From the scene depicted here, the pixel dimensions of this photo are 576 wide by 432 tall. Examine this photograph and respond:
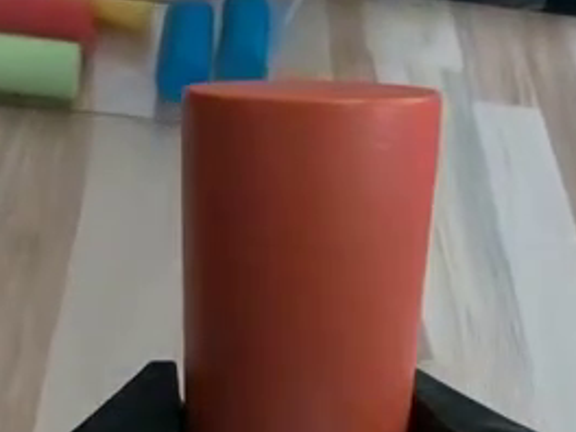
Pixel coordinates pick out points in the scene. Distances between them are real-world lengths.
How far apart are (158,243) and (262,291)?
10.69 inches

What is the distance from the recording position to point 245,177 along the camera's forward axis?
73mm

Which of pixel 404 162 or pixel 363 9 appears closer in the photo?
pixel 404 162

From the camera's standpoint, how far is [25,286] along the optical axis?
0.309 meters

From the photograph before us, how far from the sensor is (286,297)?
74mm

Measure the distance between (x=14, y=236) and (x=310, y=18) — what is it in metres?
0.251

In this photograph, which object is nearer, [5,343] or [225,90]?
[225,90]

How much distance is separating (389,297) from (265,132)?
0.023m

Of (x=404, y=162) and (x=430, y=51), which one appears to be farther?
(x=430, y=51)

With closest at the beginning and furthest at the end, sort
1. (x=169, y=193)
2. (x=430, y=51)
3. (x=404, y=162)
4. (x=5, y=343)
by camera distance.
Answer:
(x=404, y=162)
(x=5, y=343)
(x=169, y=193)
(x=430, y=51)

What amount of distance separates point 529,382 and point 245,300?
286 mm

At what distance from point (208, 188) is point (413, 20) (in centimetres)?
44.9

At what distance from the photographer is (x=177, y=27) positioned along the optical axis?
39.8 centimetres

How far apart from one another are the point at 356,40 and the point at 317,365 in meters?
0.419

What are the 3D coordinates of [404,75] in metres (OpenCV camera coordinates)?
(0.071, -0.087, 0.458)

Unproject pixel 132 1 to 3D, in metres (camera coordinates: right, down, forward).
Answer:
(-0.092, -0.125, 0.417)

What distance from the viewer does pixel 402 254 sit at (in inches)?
3.05

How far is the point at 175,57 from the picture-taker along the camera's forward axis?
0.388 meters

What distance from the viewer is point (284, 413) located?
0.077 meters

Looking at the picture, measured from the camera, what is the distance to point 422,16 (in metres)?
0.502

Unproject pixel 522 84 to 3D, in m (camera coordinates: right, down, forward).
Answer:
(0.147, -0.083, 0.473)

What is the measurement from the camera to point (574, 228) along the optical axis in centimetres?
39.9

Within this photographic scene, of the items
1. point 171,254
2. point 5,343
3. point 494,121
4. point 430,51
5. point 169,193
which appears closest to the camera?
point 5,343
